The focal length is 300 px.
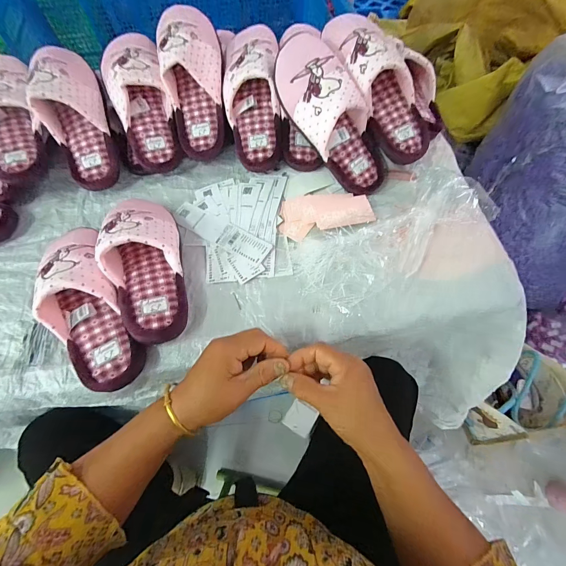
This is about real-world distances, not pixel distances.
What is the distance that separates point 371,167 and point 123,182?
1.483 feet

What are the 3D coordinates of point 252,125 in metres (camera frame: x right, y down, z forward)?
(-0.055, -0.279, 0.531)

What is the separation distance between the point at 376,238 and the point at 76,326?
1.438 feet

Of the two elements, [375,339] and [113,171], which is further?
[113,171]

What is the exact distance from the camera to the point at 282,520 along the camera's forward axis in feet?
1.076

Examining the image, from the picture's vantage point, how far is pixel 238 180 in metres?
0.548

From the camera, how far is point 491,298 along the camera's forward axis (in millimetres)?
432

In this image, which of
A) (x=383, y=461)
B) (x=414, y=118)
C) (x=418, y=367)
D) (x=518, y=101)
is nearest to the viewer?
(x=383, y=461)

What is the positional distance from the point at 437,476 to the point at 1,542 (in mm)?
822

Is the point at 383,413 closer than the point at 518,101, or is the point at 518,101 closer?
the point at 383,413

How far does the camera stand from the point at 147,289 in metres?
0.416

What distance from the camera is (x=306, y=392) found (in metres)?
0.308

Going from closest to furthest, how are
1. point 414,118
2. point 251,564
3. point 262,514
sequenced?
point 251,564 < point 262,514 < point 414,118

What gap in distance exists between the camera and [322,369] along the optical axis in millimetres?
339

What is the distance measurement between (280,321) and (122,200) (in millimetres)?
368

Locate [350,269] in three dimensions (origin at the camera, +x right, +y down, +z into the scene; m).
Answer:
(0.099, -0.019, 0.440)

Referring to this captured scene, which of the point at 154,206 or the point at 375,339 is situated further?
the point at 154,206

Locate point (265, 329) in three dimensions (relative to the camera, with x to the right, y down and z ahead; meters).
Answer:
(-0.024, 0.065, 0.418)

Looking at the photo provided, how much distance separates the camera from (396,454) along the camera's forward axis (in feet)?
0.963

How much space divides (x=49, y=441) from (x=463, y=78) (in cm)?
138.6

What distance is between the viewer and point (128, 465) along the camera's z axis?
0.901 feet

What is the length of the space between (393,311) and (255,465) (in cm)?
64.9

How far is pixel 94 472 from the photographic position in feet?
0.888
